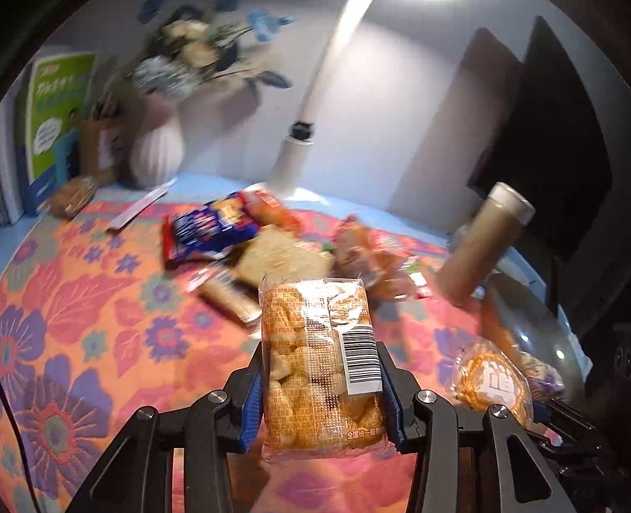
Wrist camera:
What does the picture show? A black gripper holds a clear pack of golden snacks above a table with a floral cloth, with more packaged snacks, a vase of flowers and a lamp behind it.
Who's farther from the camera here, the barcoded biscuit pack at column 320, row 362 or the surface at column 228, row 132? Reply in plain English. In this photo, of the barcoded biscuit pack at column 320, row 362 and the surface at column 228, row 132, the more distant one is the surface at column 228, row 132.
Estimate how far from the lens the surface at column 220, row 83 is. (in m) Reply in plain English. From where the picture was taken, the surface at column 220, row 83 is about 0.297m away.
From where this photo was taken, how far away is the surface at column 263, row 81, in m? Reply in plain English. Relative to the camera, the surface at column 263, row 81 sits at a depth of 0.334m.
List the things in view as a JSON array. ["gripper jaws", "clear pack of golden snacks", "other packaged snacks", "floral tablecloth", "vase of flowers", "pen holder", "green and blue book", "white lamp", "tan cylinder with a pale top", "metal bowl", "dark screen"]
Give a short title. Gripper holding a snack pack
